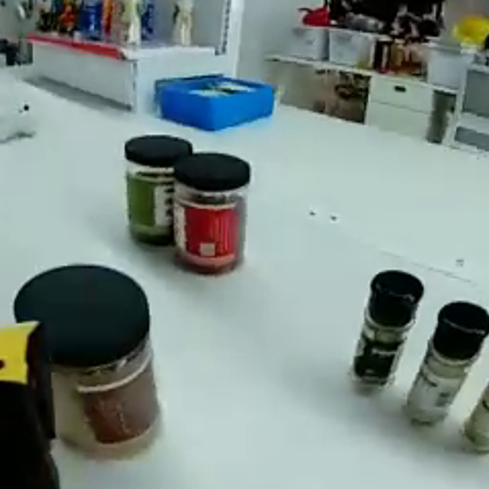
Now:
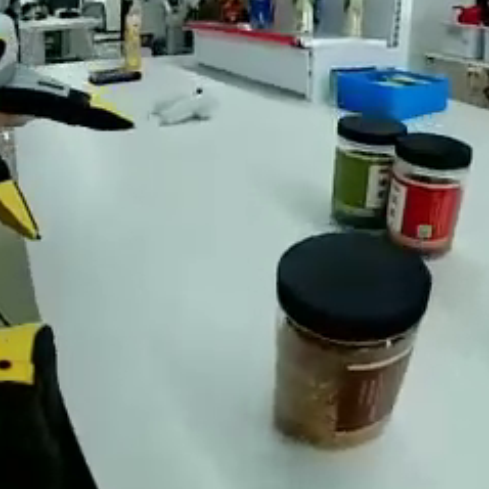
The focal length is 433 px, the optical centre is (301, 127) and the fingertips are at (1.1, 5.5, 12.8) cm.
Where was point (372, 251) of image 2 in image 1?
[105, 282]
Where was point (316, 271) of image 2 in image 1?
[41, 303]
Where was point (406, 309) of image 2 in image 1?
[122, 336]
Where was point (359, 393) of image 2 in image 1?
[101, 412]
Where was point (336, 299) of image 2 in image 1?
[58, 329]
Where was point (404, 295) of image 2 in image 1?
[120, 323]
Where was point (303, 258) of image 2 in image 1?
[34, 292]
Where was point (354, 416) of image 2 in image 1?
[110, 430]
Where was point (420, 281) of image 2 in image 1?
[139, 309]
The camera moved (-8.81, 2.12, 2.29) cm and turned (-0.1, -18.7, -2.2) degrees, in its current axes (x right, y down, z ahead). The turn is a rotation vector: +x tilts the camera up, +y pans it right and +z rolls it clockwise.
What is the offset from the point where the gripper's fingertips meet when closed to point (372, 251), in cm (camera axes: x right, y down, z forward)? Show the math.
Same point in image 1: (105, 282)
Lens distortion: too large to triangulate
Depth ≈ 24.3 cm
Right of the camera ≈ 4.2 cm
Down from the camera ≈ 7.3 cm
Offset = (right, down, depth) - fingertips = (4.2, 7.3, 24.3) - (1.1, 5.5, 12.8) = (3.1, 1.8, 11.5) cm
Would closing now pinch that exact spot? no
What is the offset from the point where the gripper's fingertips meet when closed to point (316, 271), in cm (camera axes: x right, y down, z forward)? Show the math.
Same point in image 1: (41, 303)
Lens distortion: too large to triangulate
Depth ≈ 22.3 cm
Right of the camera ≈ 0.8 cm
Down from the camera ≈ 7.7 cm
Offset = (right, down, depth) - fingertips = (0.8, 7.7, 22.3) - (1.1, 5.5, 12.8) = (-0.3, 2.2, 9.5) cm
Would closing now pinch that exact spot? no
